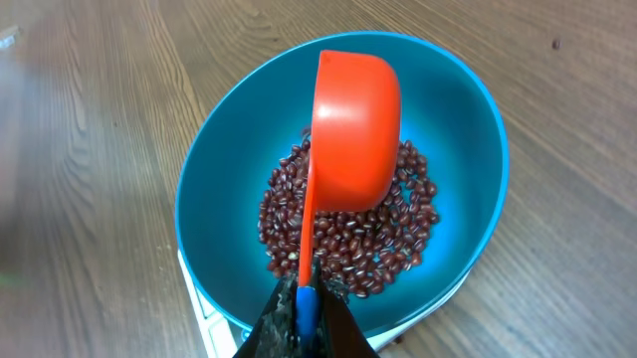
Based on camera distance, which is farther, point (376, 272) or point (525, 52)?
point (525, 52)

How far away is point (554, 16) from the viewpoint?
270 millimetres

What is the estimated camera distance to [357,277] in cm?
18.2

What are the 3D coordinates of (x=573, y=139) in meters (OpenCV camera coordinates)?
(0.177, -0.026, 0.220)

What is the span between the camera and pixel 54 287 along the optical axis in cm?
32.6

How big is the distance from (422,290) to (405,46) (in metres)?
0.129

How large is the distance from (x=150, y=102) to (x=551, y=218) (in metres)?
0.437

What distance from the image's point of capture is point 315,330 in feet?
0.241

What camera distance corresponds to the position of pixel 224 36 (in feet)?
1.398

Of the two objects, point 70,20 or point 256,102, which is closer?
point 256,102

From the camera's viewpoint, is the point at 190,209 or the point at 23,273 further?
the point at 23,273

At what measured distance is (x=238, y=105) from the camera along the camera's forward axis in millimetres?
210

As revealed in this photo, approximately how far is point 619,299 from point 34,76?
0.830m

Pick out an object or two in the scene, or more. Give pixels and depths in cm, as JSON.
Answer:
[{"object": "orange-red scoop", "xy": [353, 130], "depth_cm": 10.9}, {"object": "blue bowl", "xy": [230, 169], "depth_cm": 21.6}]

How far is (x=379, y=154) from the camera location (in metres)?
0.113

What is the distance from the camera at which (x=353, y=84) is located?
4.50 inches

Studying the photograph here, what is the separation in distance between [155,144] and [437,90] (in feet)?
1.049

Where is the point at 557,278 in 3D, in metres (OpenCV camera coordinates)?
(0.142, 0.060, 0.188)
